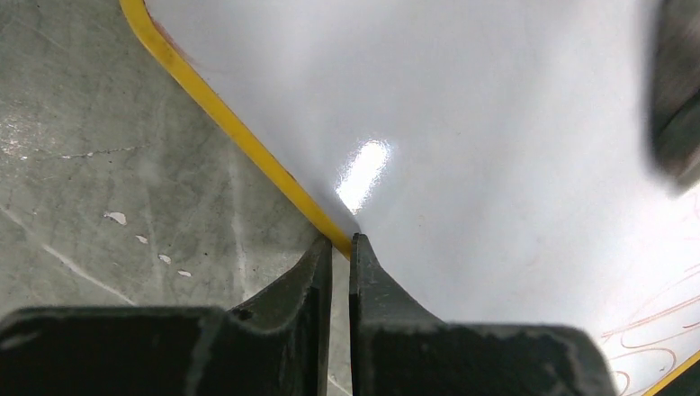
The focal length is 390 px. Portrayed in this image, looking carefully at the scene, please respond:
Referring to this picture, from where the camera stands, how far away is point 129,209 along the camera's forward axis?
0.130m

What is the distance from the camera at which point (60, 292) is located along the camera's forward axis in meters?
0.134

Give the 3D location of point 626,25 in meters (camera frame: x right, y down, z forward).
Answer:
(0.109, -0.068, 0.148)

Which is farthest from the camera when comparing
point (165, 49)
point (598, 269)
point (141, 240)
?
point (598, 269)

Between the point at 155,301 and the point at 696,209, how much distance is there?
26.3cm

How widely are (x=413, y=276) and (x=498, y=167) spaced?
59 millimetres

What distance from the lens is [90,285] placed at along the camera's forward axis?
0.446 ft

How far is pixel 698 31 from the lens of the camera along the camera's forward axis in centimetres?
14.4

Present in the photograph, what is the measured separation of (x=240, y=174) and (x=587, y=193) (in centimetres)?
15.4

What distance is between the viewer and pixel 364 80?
5.15 inches

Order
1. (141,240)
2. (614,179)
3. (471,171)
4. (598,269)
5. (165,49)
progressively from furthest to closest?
(598,269) > (614,179) > (471,171) > (141,240) > (165,49)

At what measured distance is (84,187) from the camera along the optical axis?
0.406 feet

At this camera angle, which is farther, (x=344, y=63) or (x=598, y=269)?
(x=598, y=269)

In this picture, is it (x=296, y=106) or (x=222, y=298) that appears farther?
(x=222, y=298)

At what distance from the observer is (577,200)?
17.6 cm

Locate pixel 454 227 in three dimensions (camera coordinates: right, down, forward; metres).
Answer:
(0.045, 0.012, 0.165)

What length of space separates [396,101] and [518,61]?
0.165 ft

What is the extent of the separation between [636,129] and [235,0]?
0.173m

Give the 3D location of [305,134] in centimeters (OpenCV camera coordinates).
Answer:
(-1.5, -2.2, 13.3)

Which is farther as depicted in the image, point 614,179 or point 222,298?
point 614,179

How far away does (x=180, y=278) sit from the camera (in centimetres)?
14.3

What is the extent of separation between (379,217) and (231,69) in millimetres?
75

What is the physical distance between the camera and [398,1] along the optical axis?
0.123 m
